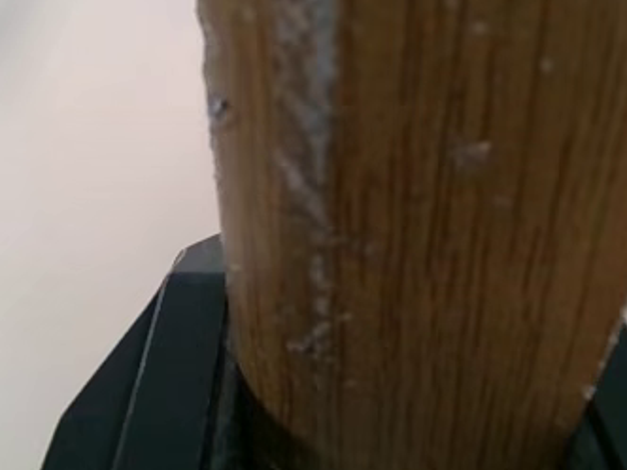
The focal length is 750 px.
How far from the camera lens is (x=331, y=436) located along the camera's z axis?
0.063 meters

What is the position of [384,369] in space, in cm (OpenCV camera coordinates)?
(0.5, 1.0, 5.7)

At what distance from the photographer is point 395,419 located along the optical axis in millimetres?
61

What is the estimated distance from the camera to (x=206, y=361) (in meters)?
0.063

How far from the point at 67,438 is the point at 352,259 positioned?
0.091 feet

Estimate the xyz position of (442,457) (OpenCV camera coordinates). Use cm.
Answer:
(1.1, 1.9, 6.3)

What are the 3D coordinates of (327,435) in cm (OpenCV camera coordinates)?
(0.1, 1.7, 6.3)

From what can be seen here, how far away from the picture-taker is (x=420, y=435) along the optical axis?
0.202 feet

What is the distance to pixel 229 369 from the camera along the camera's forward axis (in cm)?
6.4

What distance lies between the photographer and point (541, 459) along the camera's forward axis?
0.209 ft

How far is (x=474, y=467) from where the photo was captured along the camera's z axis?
0.064m

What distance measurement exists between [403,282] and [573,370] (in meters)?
0.016

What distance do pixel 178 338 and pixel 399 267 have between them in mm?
24

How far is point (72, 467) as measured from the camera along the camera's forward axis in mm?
58

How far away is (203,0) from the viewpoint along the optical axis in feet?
0.172

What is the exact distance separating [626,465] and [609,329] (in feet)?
0.035
